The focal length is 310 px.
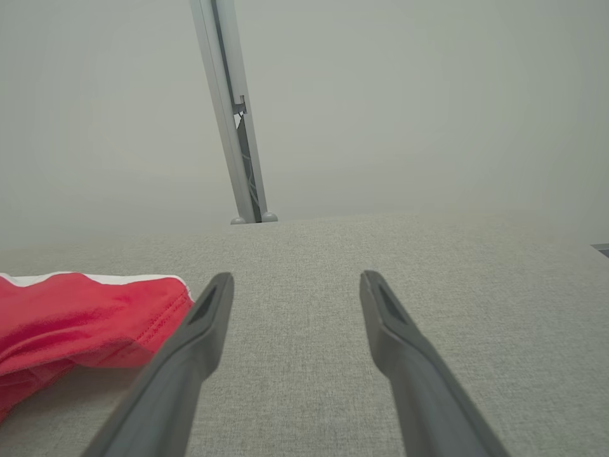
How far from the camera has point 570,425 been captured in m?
0.161

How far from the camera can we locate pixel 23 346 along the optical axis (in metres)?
0.159

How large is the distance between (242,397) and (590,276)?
30.8cm

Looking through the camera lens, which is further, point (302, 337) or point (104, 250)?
point (104, 250)

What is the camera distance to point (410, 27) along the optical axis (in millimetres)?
601

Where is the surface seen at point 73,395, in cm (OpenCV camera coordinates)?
(-15.8, 11.3, 19.4)

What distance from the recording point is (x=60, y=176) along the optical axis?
27.11 inches

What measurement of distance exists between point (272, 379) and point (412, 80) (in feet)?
2.075

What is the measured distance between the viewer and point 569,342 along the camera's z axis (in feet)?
0.688

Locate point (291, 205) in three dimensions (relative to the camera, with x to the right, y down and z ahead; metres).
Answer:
(-0.032, -0.053, 0.754)

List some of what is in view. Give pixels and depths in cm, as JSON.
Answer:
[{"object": "garment", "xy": [45, 318], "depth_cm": 17.5}]

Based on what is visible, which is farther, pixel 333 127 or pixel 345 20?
pixel 333 127

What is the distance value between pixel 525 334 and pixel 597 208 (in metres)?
0.773

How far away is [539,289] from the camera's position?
26.0 cm

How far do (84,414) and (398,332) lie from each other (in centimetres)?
21.5

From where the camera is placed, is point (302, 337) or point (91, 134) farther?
point (91, 134)

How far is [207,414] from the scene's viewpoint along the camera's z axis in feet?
0.581

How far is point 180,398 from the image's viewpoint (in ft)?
0.206
